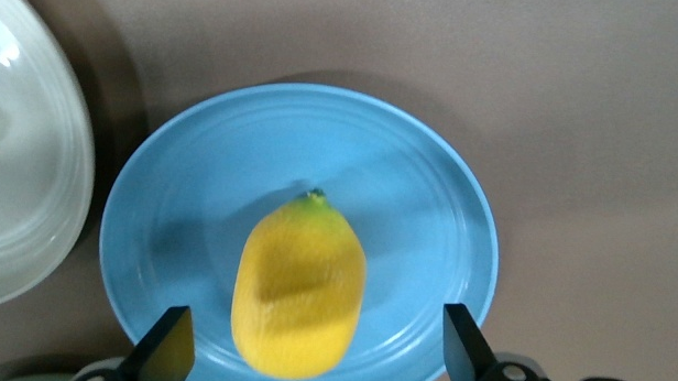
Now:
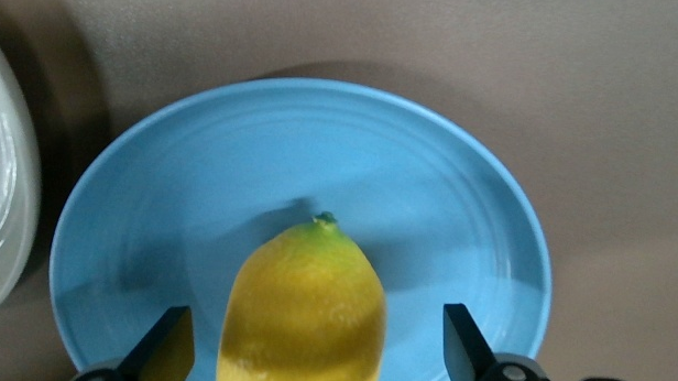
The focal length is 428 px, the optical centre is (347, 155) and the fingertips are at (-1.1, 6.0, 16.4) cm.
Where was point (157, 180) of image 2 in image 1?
[183, 166]
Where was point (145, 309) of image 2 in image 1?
[172, 272]
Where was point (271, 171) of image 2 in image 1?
[275, 158]
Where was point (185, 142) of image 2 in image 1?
[205, 135]
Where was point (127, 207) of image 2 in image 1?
[160, 187]
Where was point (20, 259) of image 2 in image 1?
[77, 228]
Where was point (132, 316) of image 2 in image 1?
[162, 278]
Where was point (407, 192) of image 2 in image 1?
[384, 175]
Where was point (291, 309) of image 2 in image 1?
[289, 259]
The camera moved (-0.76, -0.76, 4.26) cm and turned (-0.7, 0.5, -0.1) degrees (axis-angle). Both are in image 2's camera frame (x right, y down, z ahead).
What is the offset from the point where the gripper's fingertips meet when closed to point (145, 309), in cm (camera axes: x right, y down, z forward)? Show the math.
Match in image 1: (172, 272)
Lens distortion: small
With the camera's turn undone = (172, 272) rotated by (0.7, -0.5, 0.1) degrees = (168, 267)
Shift in y = 267 - 309 = -42 px
Pixels from centre = 267 - 155 = 112 px
Depth = (focal length × move down - pixels from centre × move ahead) / shift = (428 × (-0.76) - 112 × 4.26) / (-42) = (-325.28 - 477.12) / (-42) = -802.4 / (-42) = 19.1 cm
Right of the camera ≈ -9.1 cm
Down from the camera ≈ 7.0 cm
Offset = (right, down, depth) - fingertips = (-9.1, 7.0, 19.1) - (-1.1, 6.0, 16.4) = (-8.0, 1.0, 2.7) cm
If I closed now, would that point be between the fingertips? no
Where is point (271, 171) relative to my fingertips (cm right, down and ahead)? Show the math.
Match in image 1: (275, 158)
Lens distortion: small
With the camera's turn undone = (275, 158) rotated by (0.7, -0.5, 0.1) degrees = (271, 153)
Shift in y = 153 - 171 = -18 px
Pixels from centre = 153 - 155 = -2 px
Depth = (focal length × move down - pixels from centre × move ahead) / shift = (428 × (-0.76) - (-2) × 4.26) / (-18) = (-325.28 - (-8.52)) / (-18) = -316.76 / (-18) = 17.6 cm
Right of the camera = (x - centre x) × depth / focal length = (271 - 347) × 17.6 / 428 = -3.1 cm
Down from the camera = (y - centre y) × depth / focal length = (171 - 155) × 17.6 / 428 = 0.7 cm
Offset = (right, down, depth) - fingertips = (-3.1, 0.7, 17.6) - (-1.1, 6.0, 16.4) = (-2.0, -5.3, 1.2) cm
If I closed now, would that point be between the fingertips? no
